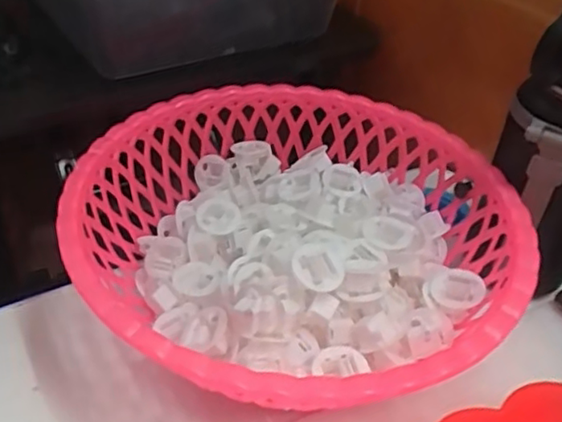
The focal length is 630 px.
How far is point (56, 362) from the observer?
43.3 cm

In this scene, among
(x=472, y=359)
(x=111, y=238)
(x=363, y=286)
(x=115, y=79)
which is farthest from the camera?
(x=115, y=79)

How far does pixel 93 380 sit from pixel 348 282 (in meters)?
0.184

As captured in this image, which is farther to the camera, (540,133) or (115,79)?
(115,79)

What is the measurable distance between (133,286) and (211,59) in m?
0.250

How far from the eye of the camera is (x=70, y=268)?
1.197 ft

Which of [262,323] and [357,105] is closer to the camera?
[262,323]

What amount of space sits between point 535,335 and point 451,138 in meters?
0.160

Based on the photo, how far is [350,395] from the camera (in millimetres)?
316

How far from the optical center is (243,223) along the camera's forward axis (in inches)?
18.51

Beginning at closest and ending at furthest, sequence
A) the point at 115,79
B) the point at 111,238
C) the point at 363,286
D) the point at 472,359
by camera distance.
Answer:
the point at 472,359 → the point at 363,286 → the point at 111,238 → the point at 115,79

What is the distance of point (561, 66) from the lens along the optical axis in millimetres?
412

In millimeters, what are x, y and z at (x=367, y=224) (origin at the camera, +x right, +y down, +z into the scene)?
(59, 9, 442)

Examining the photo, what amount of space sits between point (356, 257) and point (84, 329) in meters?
0.201

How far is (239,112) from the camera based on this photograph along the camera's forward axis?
1.798 ft

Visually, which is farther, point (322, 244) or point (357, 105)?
point (357, 105)

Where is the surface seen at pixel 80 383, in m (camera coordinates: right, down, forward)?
(-0.134, 0.115, 0.424)

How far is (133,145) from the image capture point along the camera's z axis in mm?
480

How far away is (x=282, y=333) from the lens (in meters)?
0.376

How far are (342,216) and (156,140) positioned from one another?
0.164m

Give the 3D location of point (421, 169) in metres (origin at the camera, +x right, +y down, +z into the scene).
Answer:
(0.116, -0.035, 0.526)

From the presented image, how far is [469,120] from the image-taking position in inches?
26.54

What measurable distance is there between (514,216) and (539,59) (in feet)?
0.348
